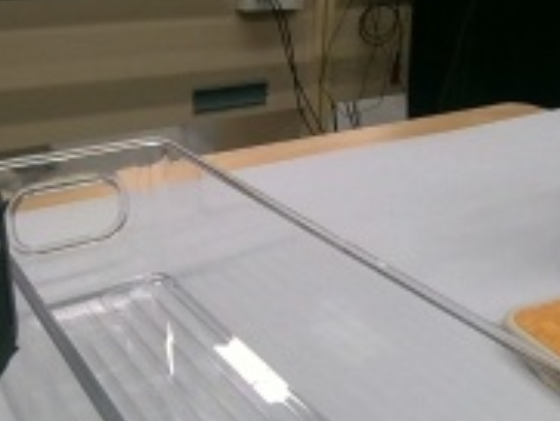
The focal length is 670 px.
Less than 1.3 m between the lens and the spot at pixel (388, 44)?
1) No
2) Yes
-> 1
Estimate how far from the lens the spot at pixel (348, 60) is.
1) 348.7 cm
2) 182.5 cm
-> 2
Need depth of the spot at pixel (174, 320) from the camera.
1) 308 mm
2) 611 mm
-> 1
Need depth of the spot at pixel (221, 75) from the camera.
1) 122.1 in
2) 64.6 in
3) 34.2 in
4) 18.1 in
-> 2
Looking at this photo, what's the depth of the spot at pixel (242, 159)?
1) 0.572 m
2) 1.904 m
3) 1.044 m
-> 1
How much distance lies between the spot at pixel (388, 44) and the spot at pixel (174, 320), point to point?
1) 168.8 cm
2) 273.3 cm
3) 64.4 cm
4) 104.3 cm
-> 1
